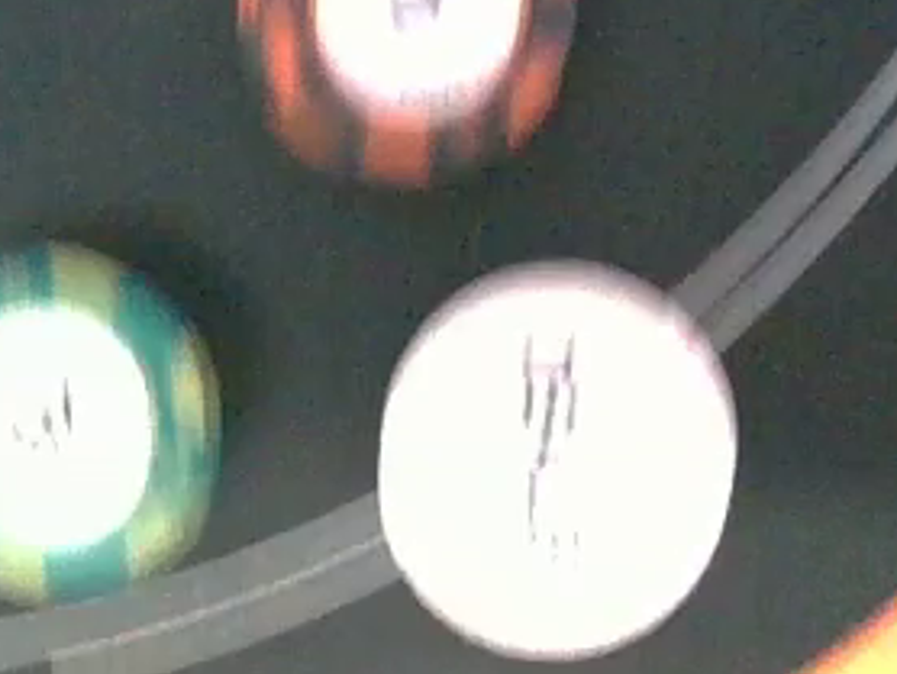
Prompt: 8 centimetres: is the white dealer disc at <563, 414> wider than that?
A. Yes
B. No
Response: B

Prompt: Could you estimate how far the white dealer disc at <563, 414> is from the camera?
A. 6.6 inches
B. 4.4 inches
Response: A

